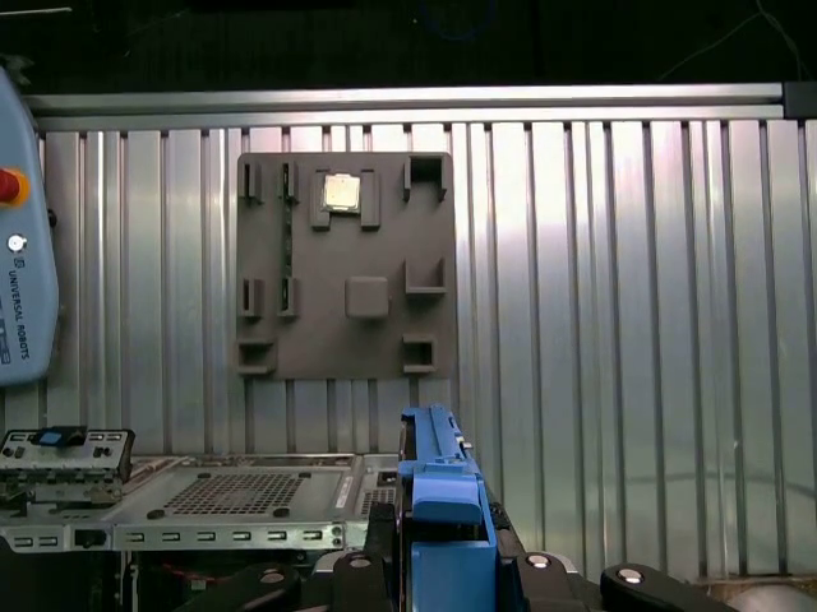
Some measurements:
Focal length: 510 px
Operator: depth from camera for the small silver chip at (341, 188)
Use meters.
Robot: 0.470 meters
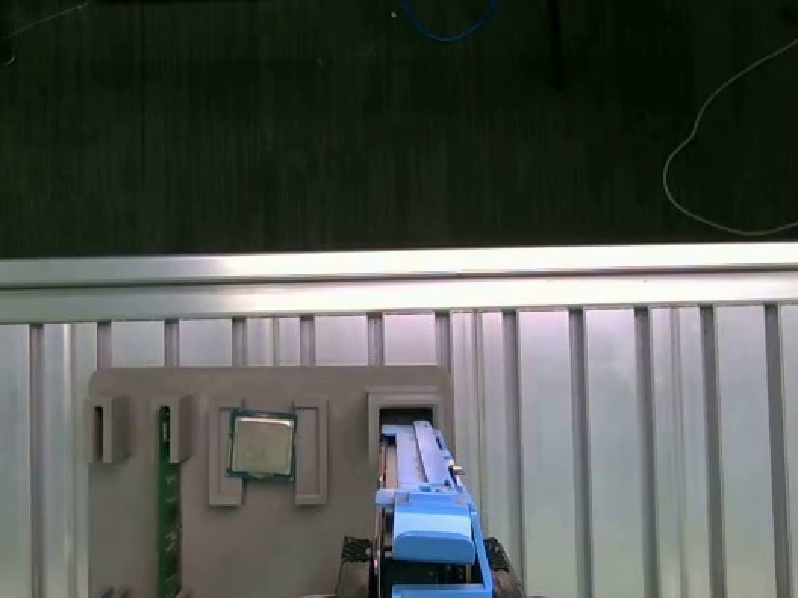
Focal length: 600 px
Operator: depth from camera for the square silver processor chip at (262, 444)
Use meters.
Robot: 0.332 meters
